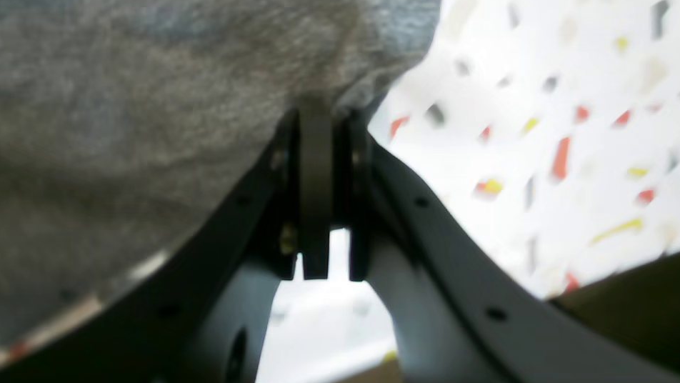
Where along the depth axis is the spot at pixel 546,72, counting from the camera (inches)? Looks like 5.9 inches.
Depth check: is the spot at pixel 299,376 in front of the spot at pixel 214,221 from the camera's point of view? no
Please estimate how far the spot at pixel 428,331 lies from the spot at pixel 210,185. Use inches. About 3.3 inches, straight-line.
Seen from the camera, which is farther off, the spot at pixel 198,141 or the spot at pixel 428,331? My answer is the spot at pixel 198,141.
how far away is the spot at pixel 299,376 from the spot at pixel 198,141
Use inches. Looks like 4.6 inches.
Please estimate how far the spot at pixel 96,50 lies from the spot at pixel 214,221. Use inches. Roughly 2.8 inches.
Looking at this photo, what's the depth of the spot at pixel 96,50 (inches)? I'd estimate 4.3 inches.
